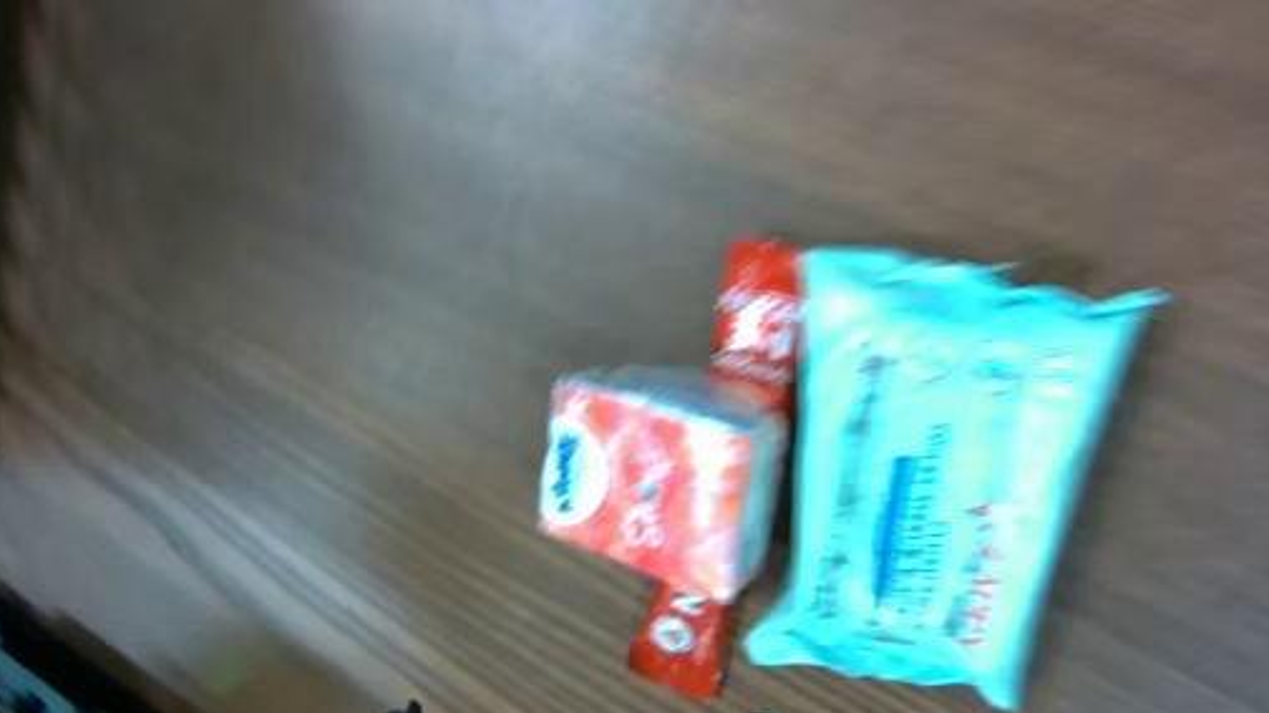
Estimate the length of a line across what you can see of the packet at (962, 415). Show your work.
Real size ≈ 11.9 cm
Edge pixels: (920, 682), (986, 267)
Size in pixels = √((986 − 920)² + (682 − 267)²) = 420 px
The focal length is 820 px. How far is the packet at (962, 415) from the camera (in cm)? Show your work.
Depth = focal length × real size ÷ size in pixels = 820 × 11.9 ÷ 420 = 23.2 cm
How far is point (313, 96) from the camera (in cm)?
30.1
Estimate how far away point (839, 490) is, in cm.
22.9
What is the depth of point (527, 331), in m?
0.29
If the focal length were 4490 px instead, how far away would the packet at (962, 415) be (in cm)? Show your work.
Depth = focal length × real size ÷ size in pixels = 4490 × 11.9 ÷ 420 = 127.2 cm
